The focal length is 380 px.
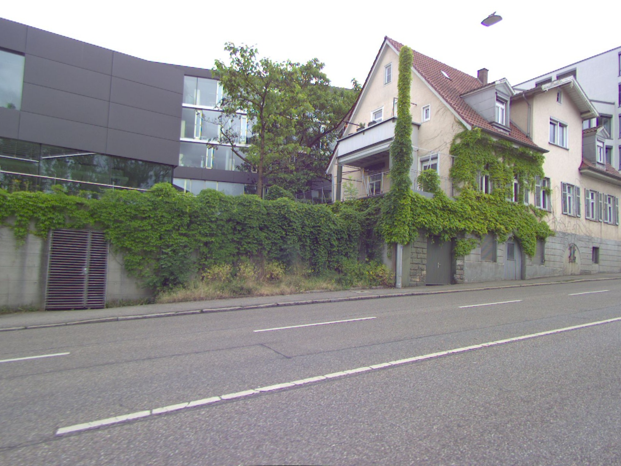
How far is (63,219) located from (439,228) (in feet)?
46.3

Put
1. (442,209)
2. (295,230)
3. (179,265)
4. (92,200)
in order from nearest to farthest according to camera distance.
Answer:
(92,200) → (179,265) → (295,230) → (442,209)

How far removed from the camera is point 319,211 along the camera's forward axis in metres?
14.9

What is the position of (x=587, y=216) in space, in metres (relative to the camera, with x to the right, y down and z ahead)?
(17.35, -1.01, 24.95)

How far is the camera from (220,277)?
40.2ft

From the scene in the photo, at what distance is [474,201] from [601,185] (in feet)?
45.3

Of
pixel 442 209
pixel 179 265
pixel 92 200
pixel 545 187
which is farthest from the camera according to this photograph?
pixel 545 187

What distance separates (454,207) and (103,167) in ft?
52.7

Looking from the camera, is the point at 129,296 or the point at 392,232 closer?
the point at 129,296

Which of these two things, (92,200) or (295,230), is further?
(295,230)

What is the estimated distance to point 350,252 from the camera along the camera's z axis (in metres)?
15.8

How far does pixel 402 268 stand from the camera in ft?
51.9

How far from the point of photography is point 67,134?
14662 mm

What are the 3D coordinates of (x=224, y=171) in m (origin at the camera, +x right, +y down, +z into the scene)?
(-8.30, -5.69, 36.29)

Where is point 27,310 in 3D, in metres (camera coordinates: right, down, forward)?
(-7.07, 1.87, 9.18)

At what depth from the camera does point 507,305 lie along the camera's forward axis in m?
10.1

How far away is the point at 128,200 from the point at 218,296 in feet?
12.6

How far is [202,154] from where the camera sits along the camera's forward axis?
36109 millimetres

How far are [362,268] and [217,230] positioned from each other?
20.3ft

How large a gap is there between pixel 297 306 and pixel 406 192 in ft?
25.5

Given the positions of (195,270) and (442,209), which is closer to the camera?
(195,270)

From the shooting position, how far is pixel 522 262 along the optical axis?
20.8 meters

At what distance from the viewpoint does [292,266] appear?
14373 millimetres
